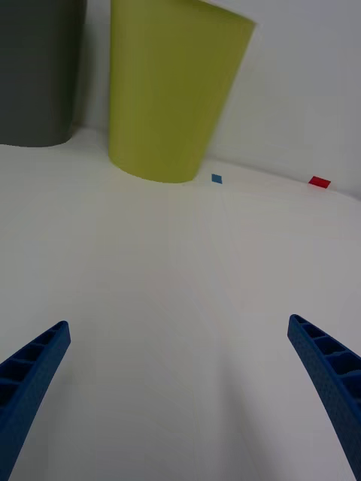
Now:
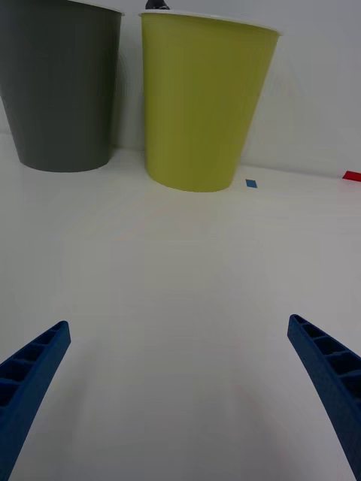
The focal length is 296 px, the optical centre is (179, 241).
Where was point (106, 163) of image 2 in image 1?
[65, 141]
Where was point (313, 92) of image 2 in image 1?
[286, 91]
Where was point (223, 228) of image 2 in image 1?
[182, 223]
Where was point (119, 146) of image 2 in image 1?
[81, 125]
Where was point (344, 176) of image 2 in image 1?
[310, 181]
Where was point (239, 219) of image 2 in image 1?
[200, 215]
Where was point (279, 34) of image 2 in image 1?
[256, 23]
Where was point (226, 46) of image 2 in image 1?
[199, 28]
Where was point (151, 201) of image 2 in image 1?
[109, 188]
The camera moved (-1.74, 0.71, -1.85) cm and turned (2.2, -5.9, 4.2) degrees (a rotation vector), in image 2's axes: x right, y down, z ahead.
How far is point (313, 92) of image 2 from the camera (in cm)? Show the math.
Same point in image 1: (286, 91)
Lens distortion: small
Corrected for the turn = (286, 91) rotated by (-2.2, 5.9, -4.2) degrees = (308, 90)
Shift in x = 308 − 313 = -5 px, too small to triangulate
Estimated depth ≈ 54.9 cm
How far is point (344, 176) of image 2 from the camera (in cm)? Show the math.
Same point in image 1: (310, 181)
Lens distortion: small
Corrected for the turn = (310, 181) rotated by (-2.2, 5.9, -4.2) degrees = (342, 179)
Shift in y = 179 − 176 = 3 px, too small to triangulate
Estimated depth ≈ 64.0 cm
